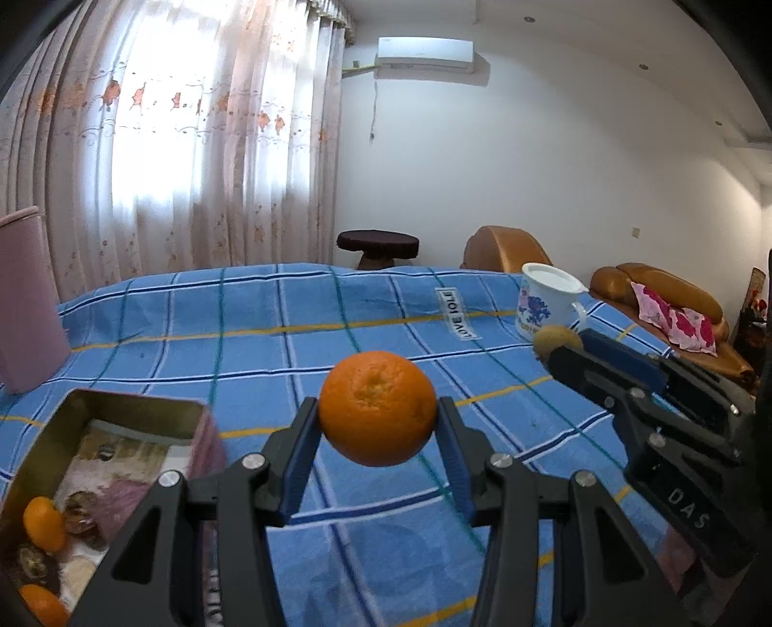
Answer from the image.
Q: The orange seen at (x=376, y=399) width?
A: 1.7 inches.
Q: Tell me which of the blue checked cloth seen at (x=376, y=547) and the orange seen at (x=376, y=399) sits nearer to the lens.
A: The orange.
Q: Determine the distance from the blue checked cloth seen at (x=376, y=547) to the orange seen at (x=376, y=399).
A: 4.2 inches.
